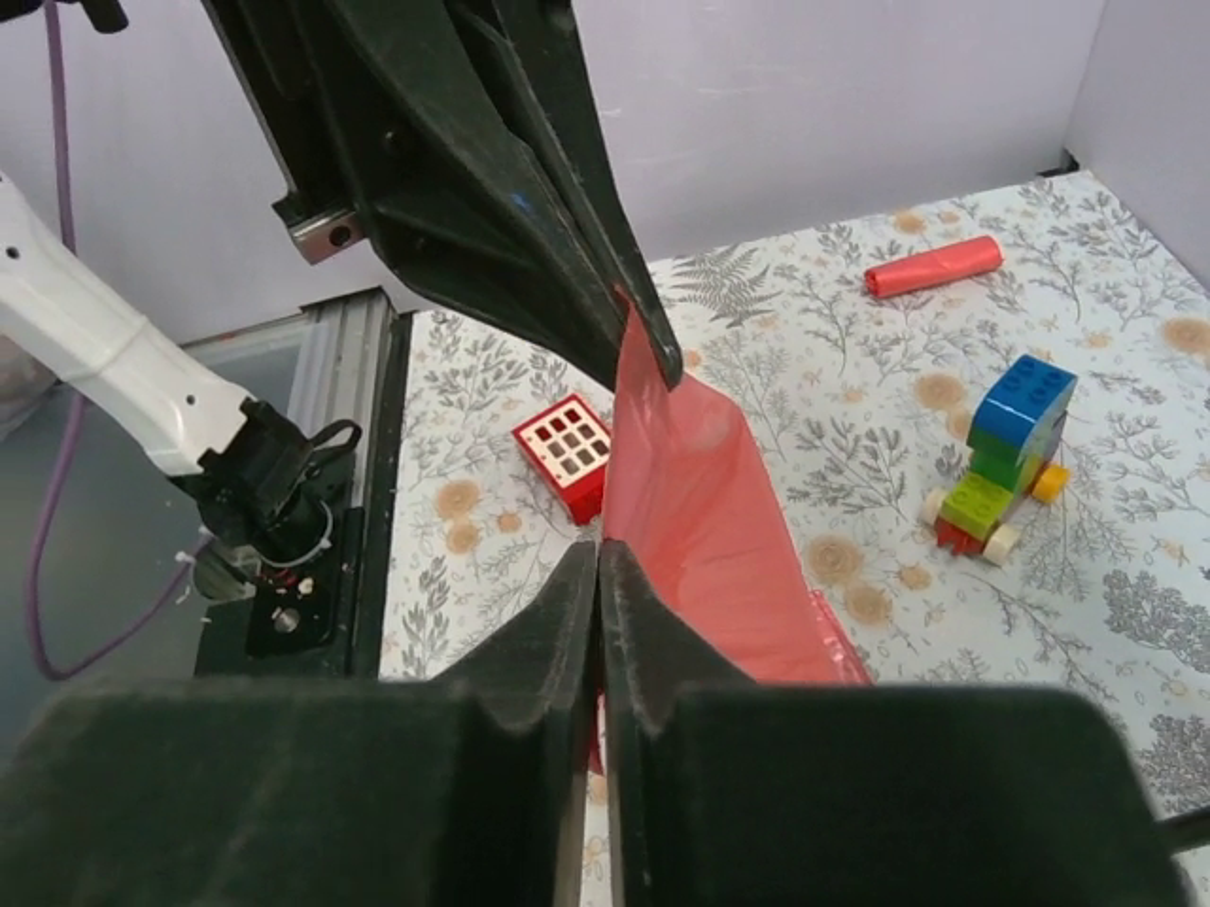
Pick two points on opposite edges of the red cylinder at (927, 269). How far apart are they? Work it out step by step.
Actual span ≈ 12.5 cm
Opposite edges: (864, 287), (1001, 250)
Span in pixels = √((1001 - 864)² + (287 - 250)²) = 142 px
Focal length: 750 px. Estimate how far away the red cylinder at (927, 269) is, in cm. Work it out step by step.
Distance from the camera = focal length × actual span / span in pixels = 750 × 12.5 / 142 = 66.0 cm
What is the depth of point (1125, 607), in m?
0.468
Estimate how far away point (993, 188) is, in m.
0.809
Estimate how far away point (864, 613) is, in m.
0.498
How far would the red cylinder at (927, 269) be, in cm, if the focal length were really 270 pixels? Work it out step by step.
Distance from the camera = focal length × actual span / span in pixels = 270 × 12.5 / 142 = 23.8 cm
